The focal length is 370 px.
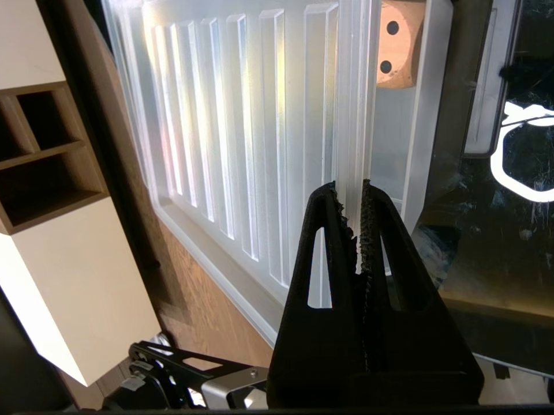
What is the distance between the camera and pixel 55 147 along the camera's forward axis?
114.5 centimetres

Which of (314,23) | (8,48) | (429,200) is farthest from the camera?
(8,48)

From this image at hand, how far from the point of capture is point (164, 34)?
10.38 inches

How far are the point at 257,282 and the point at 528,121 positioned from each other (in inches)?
7.68

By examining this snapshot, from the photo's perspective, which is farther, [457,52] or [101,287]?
[101,287]

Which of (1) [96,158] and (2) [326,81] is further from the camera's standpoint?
(1) [96,158]

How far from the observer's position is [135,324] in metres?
1.384

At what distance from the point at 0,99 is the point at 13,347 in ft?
3.127

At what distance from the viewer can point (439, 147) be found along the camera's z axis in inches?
10.34

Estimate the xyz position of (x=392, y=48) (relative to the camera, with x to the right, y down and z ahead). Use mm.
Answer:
(67, -92, 210)

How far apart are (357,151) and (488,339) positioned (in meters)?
0.262

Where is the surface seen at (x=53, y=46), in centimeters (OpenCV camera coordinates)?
(-62.9, -45.5, 111.7)

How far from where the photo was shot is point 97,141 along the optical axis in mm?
1358

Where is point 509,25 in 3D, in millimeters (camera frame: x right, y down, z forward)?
(137, -107, 206)

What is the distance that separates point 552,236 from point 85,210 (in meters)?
1.234

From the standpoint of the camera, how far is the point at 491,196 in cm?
25.0

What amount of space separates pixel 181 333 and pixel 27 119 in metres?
0.948

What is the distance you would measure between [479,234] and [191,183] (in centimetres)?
21.8

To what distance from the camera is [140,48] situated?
0.953 feet

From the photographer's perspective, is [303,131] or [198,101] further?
[198,101]

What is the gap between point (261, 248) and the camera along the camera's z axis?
0.718 ft

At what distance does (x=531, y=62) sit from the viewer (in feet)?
0.676

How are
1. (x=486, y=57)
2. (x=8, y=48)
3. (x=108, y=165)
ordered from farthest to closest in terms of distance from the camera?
(x=108, y=165)
(x=8, y=48)
(x=486, y=57)
